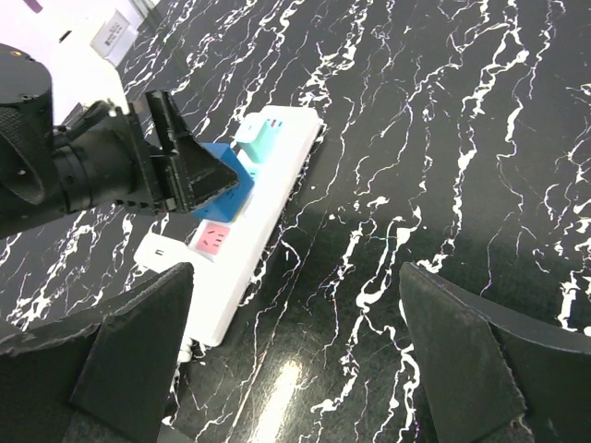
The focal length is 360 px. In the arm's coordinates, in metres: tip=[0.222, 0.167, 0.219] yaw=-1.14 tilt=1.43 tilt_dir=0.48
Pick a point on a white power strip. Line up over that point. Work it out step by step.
White power strip: pixel (224, 265)
Going straight down, the gripper lands at: (374, 363)
Gap right in the image ~ -0.141 m
Gap up in the image ~ 0.103 m
Image right, in the arm's axes = (cos(yaw), sin(yaw)) = (cos(-1.14), sin(-1.14)) = (0.418, -0.909)
Image up, in the arm's axes = (-sin(yaw), cos(yaw)) = (0.909, 0.418)
Move = gap right * image right + gap up * image up = -0.141 * (0.418, -0.909) + 0.103 * (0.909, 0.418) = (0.035, 0.171) m
New position = tip + move = (0.222, 0.167) + (0.035, 0.171) = (0.257, 0.338) m
Length of the move = sqrt(0.035**2 + 0.171**2) = 0.175 m
Already lined up (within 0.02 m)? 0.175 >= 0.02, so no
